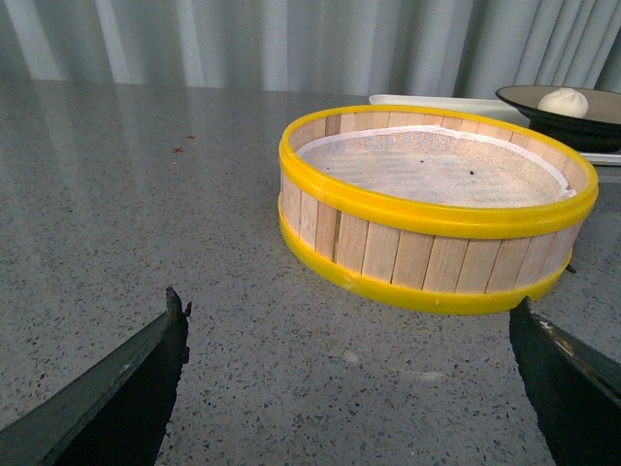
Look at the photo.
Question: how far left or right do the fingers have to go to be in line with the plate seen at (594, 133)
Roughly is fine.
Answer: In the left-right direction, the plate seen at (594, 133) is displaced from the claw by 29 cm right.

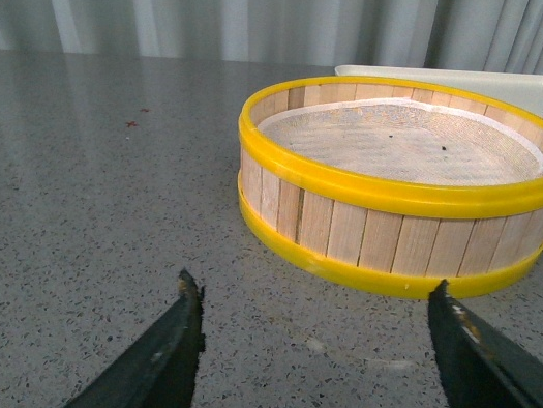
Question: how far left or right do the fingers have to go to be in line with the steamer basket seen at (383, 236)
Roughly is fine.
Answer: In the left-right direction, the steamer basket is displaced from the claw by 5 cm right.

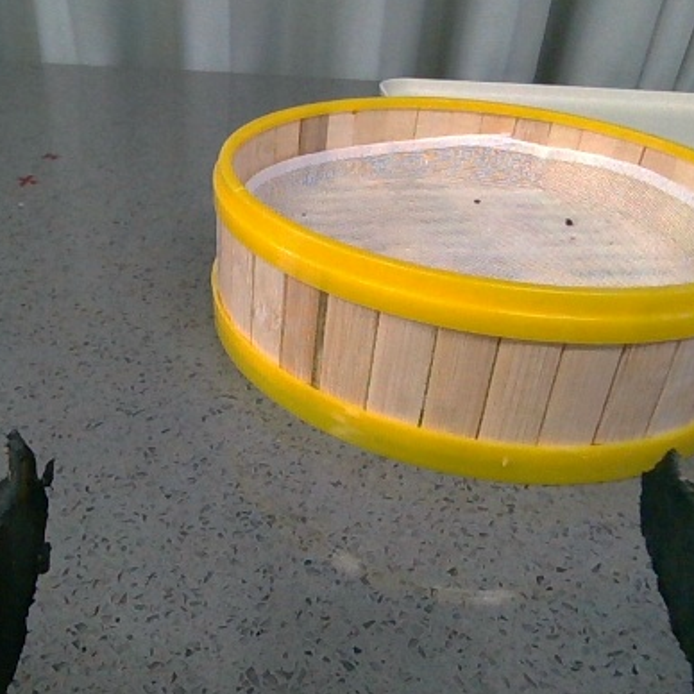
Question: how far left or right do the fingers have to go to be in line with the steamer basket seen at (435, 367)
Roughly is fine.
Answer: In the left-right direction, the steamer basket is displaced from the claw by 4 cm right.

